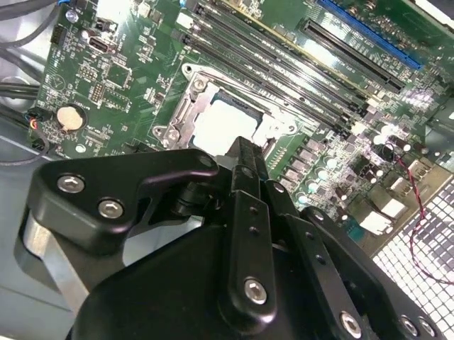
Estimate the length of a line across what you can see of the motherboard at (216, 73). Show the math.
Physical size ≈ 29.9 cm
Edges: (53, 33), (425, 125)
Apparent size = √((425 - 53)² + (125 - 33)²) = 383 px
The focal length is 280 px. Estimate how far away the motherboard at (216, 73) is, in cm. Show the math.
Depth = focal length · physical size / apparent size = 280 · 29.9 / 383 = 21.9 cm
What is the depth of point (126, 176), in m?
0.082
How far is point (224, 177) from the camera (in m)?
0.118
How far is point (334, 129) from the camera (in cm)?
23.0
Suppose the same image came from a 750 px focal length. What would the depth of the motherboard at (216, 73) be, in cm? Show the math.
Depth = focal length · physical size / apparent size = 750 · 29.9 / 383 = 58.6 cm
